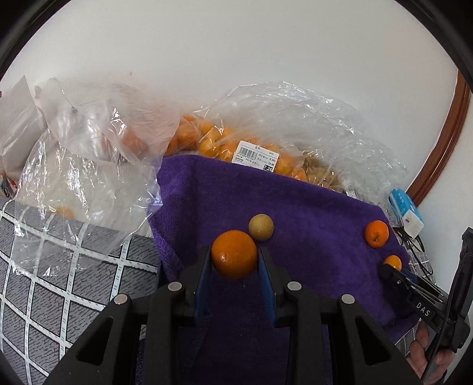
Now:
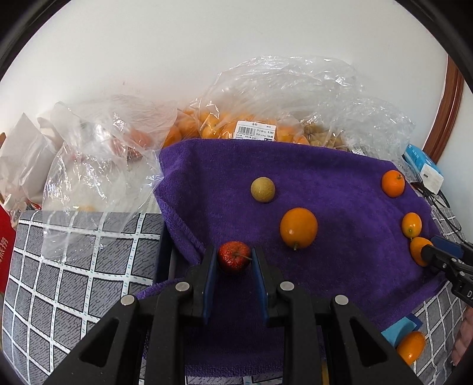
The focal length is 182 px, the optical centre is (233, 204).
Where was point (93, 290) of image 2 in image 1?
[71, 315]
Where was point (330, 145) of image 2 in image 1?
[327, 183]
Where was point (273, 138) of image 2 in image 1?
[273, 167]
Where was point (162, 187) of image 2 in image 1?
[158, 216]
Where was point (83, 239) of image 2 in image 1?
[59, 253]
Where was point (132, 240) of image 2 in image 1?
[116, 266]
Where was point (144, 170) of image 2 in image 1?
[135, 183]
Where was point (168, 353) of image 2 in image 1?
on the gripper
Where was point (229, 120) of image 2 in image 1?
[232, 139]
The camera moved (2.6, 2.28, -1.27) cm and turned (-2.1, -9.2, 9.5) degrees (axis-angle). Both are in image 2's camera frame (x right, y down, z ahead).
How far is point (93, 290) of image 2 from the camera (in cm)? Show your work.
Same point in image 1: (71, 315)
Lens distortion: too large to triangulate
Depth by eye ≈ 10.3 cm
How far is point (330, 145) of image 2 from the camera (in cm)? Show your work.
Same point in image 1: (327, 183)
Lens distortion: too large to triangulate
Depth by eye ≈ 23.8 cm
